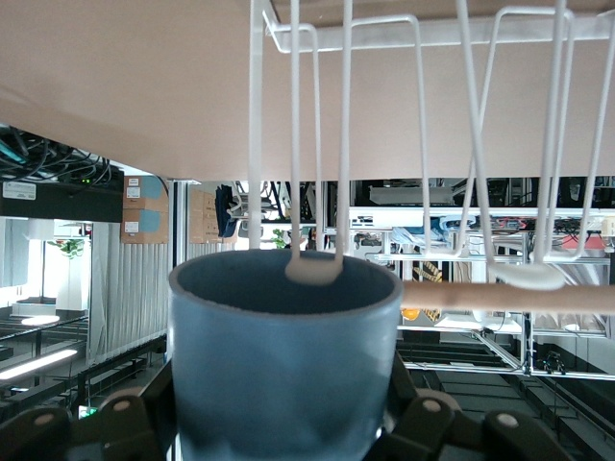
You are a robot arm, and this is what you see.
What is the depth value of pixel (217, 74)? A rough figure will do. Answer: Depth: 33 centimetres.
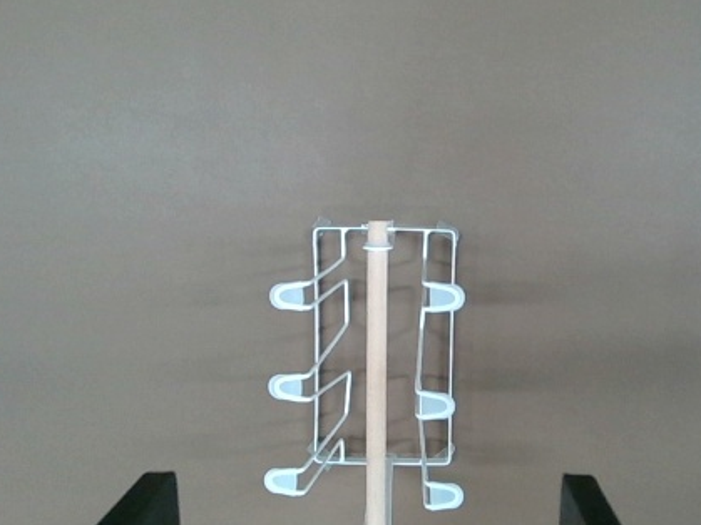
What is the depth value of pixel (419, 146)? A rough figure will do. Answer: Depth: 60 centimetres.
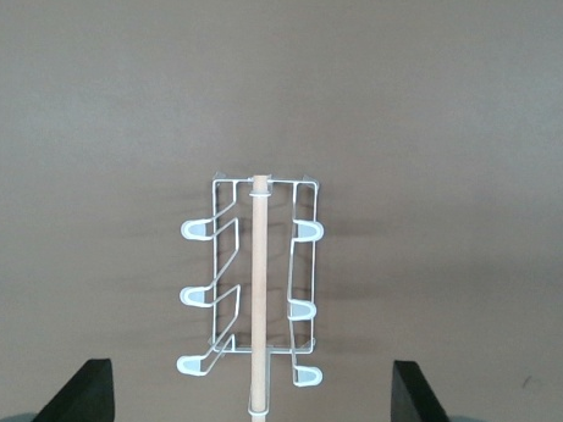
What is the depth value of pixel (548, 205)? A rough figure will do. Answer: Depth: 61 centimetres.
